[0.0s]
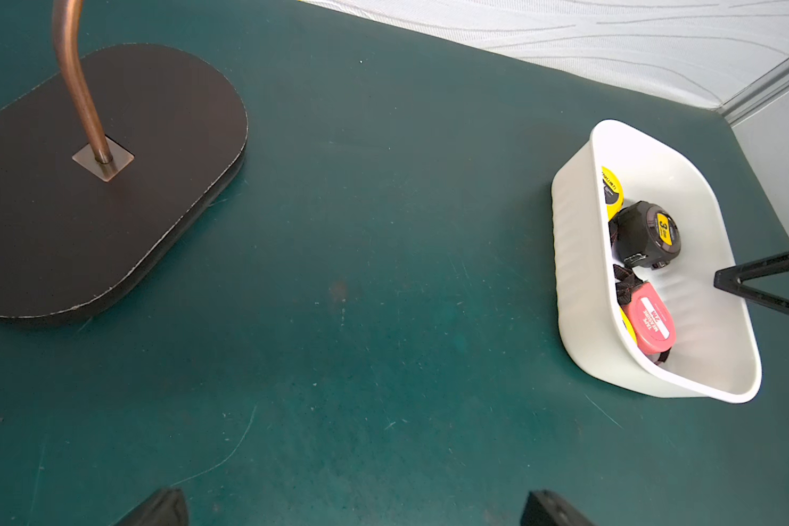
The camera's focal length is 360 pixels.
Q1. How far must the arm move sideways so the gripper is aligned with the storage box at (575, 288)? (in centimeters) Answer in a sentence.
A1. The lateral move that lines the hand up with the storage box at (575, 288) is 18.8 cm to the right.

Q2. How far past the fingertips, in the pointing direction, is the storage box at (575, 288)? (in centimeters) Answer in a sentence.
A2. The along-axis distance from the fingertips to the storage box at (575, 288) works out to 22.0 cm.

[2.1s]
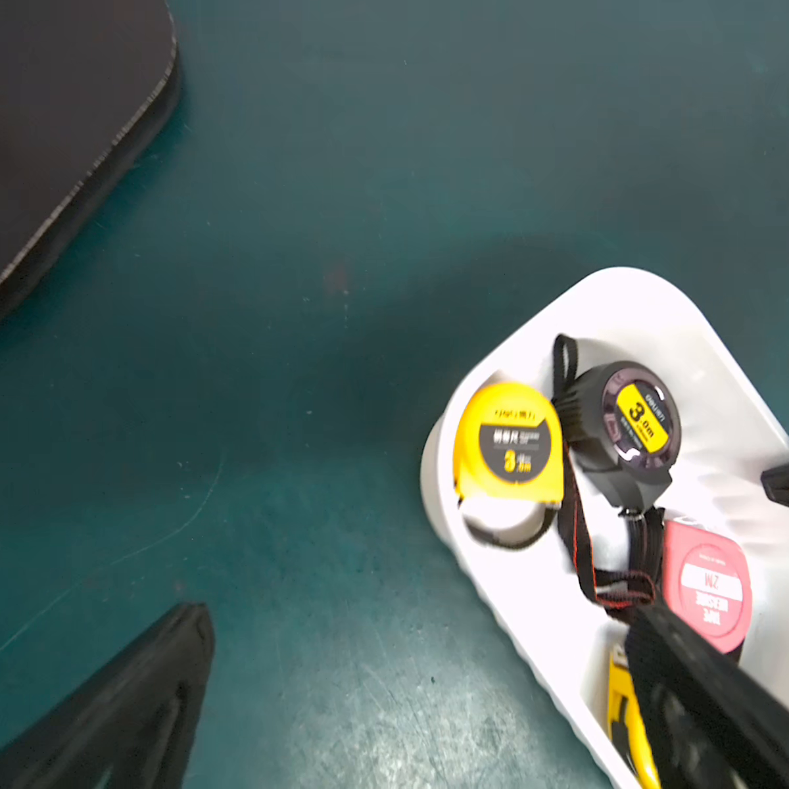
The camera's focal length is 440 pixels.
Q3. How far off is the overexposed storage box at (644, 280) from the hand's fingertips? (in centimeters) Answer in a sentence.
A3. The straight-line distance between the gripper tips and the overexposed storage box at (644, 280) is 17.4 cm.

